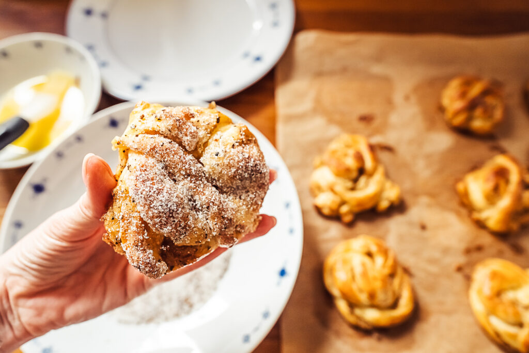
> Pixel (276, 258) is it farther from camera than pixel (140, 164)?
Yes.
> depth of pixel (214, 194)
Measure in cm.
27.3 centimeters.
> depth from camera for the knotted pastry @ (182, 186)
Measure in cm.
26.5 centimeters.
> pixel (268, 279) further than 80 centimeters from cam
No.
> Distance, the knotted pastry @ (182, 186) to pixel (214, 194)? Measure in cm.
1.8 centimeters.
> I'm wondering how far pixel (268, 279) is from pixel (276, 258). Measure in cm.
1.7 centimeters.
